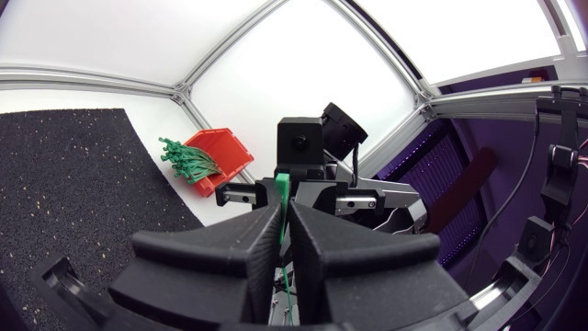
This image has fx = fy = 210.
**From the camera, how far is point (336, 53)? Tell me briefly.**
Looks like 723 mm.

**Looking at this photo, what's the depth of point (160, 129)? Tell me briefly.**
Estimated at 560 mm.

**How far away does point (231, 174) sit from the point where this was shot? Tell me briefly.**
511 mm or so.

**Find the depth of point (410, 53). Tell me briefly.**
About 595 mm from the camera.

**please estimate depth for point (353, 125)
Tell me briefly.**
Its depth is about 251 mm.

